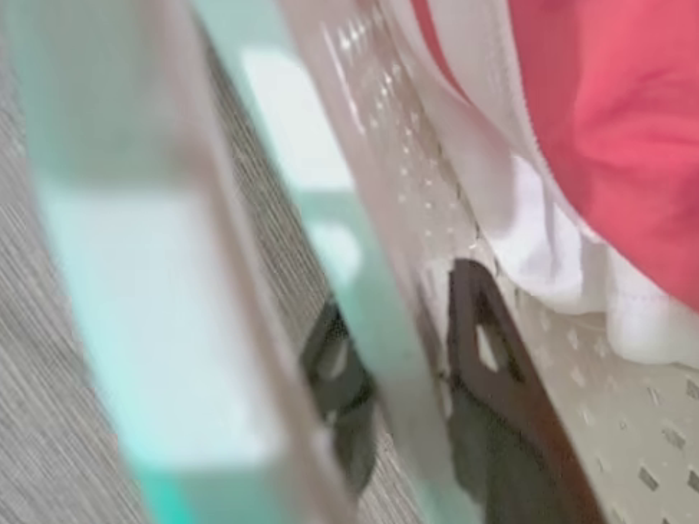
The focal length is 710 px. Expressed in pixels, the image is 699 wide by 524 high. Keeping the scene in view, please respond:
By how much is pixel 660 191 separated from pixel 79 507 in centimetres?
30.5

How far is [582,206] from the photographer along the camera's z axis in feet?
0.47

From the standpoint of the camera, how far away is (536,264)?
17.3cm

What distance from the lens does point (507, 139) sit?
0.14 meters

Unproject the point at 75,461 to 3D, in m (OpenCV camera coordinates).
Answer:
(-0.121, 0.088, 0.337)

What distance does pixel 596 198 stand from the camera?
0.14 metres

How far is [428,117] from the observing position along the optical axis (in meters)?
0.15

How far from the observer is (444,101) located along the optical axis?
146 millimetres

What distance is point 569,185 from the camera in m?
0.14

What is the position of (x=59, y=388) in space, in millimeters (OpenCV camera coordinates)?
(-123, 53, 322)

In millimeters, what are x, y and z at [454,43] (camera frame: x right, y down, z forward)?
(20, -41, 129)

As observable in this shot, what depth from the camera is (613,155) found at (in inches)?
5.50

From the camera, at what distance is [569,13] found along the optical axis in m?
0.13
